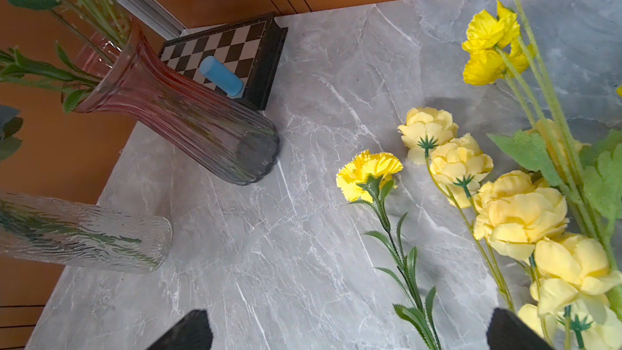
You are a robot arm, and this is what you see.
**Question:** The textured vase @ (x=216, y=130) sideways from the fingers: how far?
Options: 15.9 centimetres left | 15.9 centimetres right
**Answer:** 15.9 centimetres left

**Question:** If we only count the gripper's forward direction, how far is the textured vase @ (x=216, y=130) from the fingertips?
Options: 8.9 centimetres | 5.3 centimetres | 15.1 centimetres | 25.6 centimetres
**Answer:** 25.6 centimetres

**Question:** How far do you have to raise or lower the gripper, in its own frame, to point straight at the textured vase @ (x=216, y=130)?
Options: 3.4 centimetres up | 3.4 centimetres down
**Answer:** 3.4 centimetres down

